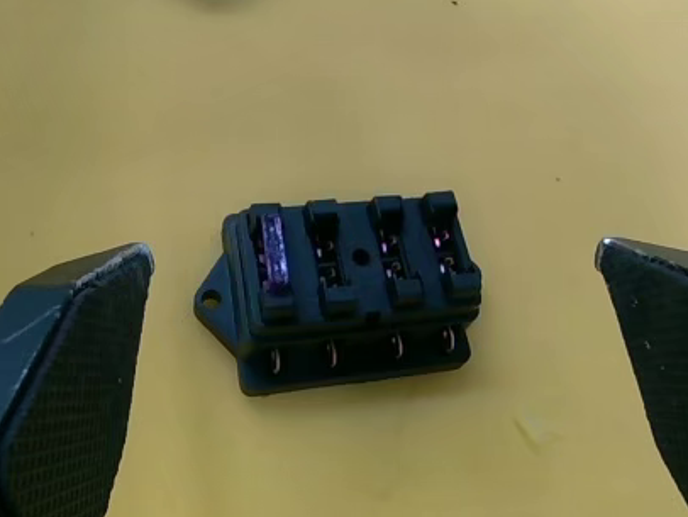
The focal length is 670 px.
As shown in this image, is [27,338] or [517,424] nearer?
[27,338]

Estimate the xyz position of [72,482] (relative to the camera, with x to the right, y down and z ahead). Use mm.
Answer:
(-29, 24, 72)

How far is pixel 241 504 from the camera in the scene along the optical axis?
0.16 m

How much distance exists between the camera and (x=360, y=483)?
0.559 feet

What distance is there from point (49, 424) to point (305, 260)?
4.32 inches

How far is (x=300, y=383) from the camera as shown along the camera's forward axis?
177 millimetres

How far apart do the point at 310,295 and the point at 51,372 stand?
0.10 meters

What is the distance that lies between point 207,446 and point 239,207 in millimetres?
69

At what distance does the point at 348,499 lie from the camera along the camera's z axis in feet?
0.55

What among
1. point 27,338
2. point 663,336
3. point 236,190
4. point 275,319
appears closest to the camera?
point 27,338

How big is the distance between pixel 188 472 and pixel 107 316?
0.298ft

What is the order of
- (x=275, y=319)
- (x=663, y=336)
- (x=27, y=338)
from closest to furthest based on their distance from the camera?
(x=27, y=338) < (x=663, y=336) < (x=275, y=319)

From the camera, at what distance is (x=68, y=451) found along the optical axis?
0.233 feet

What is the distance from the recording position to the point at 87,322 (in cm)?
7.6

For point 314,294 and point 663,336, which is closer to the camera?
point 663,336

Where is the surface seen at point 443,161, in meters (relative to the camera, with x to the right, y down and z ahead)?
(0.033, -0.032, 0.220)

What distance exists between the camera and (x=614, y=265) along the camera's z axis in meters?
0.10

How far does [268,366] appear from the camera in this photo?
17.6 centimetres

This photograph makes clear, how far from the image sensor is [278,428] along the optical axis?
17.3cm

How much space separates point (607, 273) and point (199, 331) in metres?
0.11

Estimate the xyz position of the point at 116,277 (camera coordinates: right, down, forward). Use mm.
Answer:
(-30, 2, 88)

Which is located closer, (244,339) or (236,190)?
(244,339)

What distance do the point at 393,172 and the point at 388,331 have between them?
0.06 meters
